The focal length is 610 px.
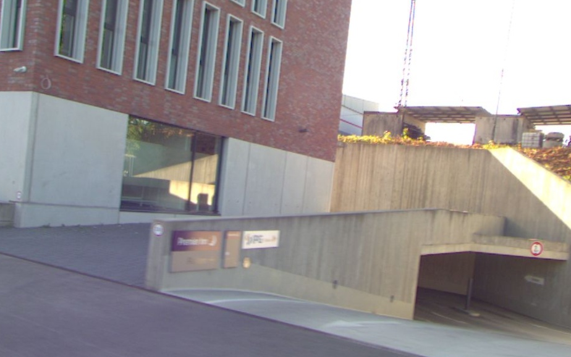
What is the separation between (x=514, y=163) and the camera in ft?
100

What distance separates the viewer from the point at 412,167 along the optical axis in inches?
1367

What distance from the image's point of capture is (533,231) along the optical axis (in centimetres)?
2856

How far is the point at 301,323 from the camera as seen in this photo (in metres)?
7.78

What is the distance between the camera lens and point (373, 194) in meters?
35.7

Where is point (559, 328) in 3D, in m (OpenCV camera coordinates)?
(11.00, 5.84, 25.15)

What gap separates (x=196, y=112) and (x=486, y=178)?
18.8 m

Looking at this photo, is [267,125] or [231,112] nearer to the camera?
[231,112]

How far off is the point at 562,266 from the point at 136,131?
1848 cm

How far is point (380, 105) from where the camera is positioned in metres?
55.8

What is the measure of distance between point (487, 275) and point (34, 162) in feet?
79.3

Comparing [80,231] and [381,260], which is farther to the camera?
[381,260]

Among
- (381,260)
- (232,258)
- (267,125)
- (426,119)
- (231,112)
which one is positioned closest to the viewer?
(232,258)

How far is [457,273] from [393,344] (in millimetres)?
27267

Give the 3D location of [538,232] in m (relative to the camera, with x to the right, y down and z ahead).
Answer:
(11.31, 2.38, 28.26)

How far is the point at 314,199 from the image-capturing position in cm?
2710

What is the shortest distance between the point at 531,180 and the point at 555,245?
4102 millimetres

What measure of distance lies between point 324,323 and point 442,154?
27363 mm

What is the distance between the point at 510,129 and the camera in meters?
41.2

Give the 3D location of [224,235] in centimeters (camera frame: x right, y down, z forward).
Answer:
(-103, 91, 1007)

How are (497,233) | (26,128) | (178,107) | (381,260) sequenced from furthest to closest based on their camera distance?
(497,233) → (178,107) → (381,260) → (26,128)

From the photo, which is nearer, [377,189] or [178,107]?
[178,107]

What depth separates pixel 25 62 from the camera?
14.3m
